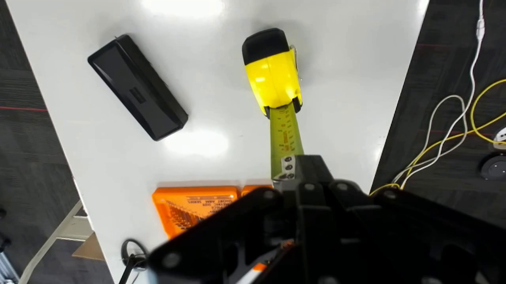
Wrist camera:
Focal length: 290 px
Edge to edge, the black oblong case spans 5.3 centimetres.
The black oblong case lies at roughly 33.0 centimetres from the camera.
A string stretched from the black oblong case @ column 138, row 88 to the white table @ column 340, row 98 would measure 23.7 centimetres.
